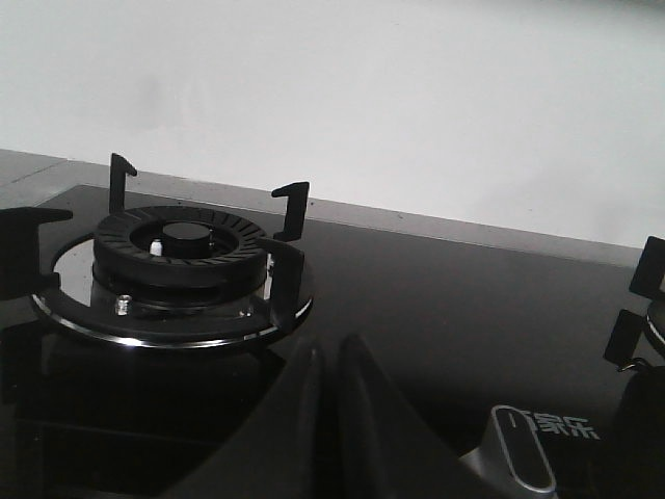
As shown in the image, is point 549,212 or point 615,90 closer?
point 615,90

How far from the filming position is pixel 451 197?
602 mm

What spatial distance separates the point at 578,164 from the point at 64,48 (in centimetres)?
57.6

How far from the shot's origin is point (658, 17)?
0.542 m

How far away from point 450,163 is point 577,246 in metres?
0.172

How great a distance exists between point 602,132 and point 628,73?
0.066m

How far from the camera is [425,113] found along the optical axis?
56.8cm

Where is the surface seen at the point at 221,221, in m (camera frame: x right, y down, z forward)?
(-0.080, -0.005, 0.369)

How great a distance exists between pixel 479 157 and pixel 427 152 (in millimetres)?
60

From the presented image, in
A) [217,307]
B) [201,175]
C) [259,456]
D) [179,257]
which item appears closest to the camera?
[259,456]

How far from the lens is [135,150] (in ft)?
1.901

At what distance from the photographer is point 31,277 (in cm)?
27.4

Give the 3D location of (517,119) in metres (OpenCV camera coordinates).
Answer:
(0.205, -0.122, 0.573)

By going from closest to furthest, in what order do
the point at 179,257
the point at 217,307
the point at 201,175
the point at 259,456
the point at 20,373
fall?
1. the point at 259,456
2. the point at 20,373
3. the point at 217,307
4. the point at 179,257
5. the point at 201,175

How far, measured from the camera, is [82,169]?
1.839 feet

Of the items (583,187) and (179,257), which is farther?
(583,187)

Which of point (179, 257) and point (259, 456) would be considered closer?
point (259, 456)

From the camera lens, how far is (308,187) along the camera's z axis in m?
0.396

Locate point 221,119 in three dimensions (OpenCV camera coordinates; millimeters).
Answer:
(-123, -121, 567)

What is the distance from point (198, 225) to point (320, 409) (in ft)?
0.681

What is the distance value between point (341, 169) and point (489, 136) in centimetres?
17.1

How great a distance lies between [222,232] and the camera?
35.9cm

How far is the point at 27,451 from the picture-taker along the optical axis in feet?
0.655
